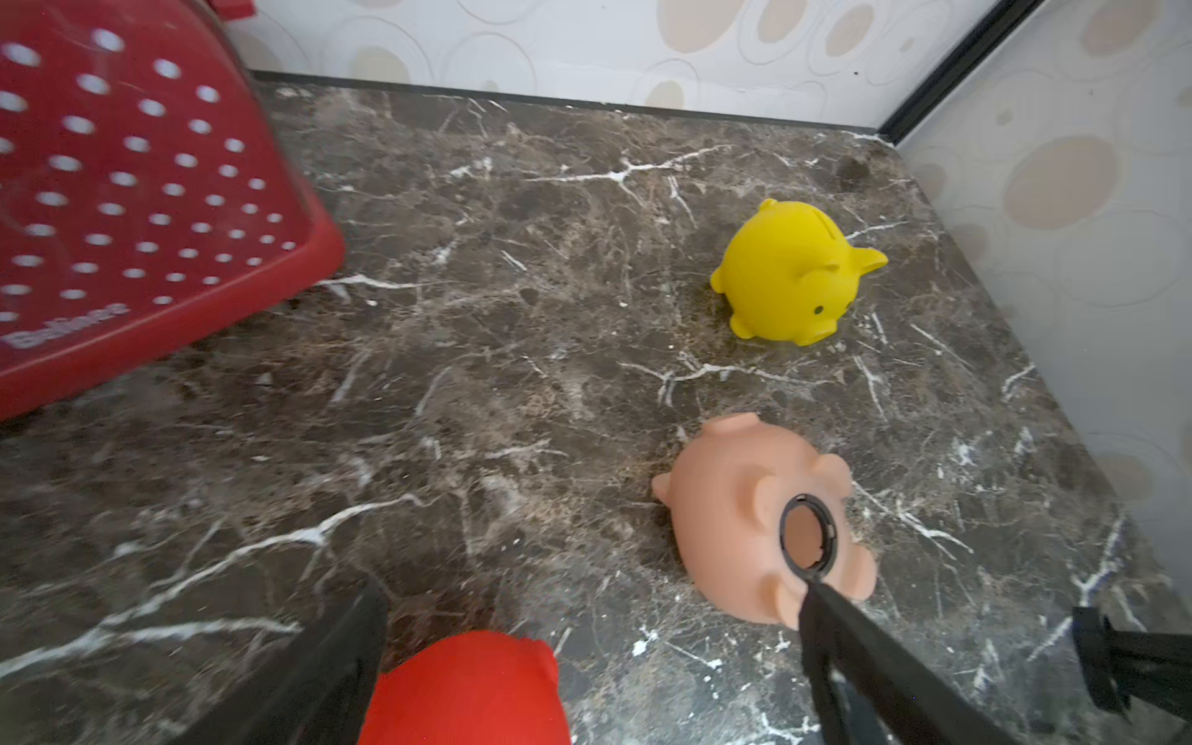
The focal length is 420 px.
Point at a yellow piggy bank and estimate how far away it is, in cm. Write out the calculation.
Position in the image: (787, 277)
Endpoints: (734, 237), (840, 318)
Apparent size = sqrt((840 - 734)^2 + (318 - 237)^2) = 133 px
Physical size: about 11.1 cm
Depth = focal length * physical size / apparent size = 420 * 11.1 / 133 = 35.1 cm
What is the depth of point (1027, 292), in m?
0.575
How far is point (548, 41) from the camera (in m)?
0.449
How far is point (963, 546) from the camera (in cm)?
38.5
